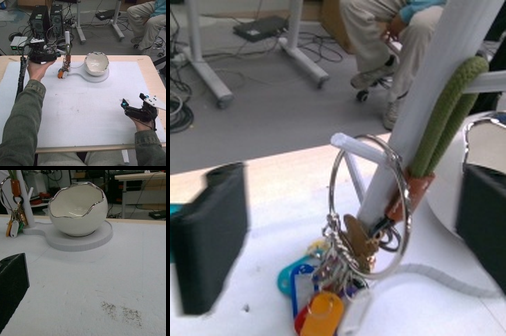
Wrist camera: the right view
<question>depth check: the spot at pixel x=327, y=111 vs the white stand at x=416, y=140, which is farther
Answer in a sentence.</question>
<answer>Of the spot at pixel x=327, y=111 and the white stand at x=416, y=140, the more remote from the camera is the spot at pixel x=327, y=111.</answer>
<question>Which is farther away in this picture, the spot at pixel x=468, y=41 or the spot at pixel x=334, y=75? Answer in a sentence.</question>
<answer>Of the spot at pixel x=468, y=41 and the spot at pixel x=334, y=75, the one farther from the camera is the spot at pixel x=334, y=75.</answer>
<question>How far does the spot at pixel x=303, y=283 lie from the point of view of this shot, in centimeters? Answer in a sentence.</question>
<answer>As far as I can tell, the spot at pixel x=303, y=283 is 23.8 centimetres from the camera.</answer>
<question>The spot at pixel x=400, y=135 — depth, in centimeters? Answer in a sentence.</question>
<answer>Relative to the camera, the spot at pixel x=400, y=135 sits at a depth of 16.4 centimetres.</answer>
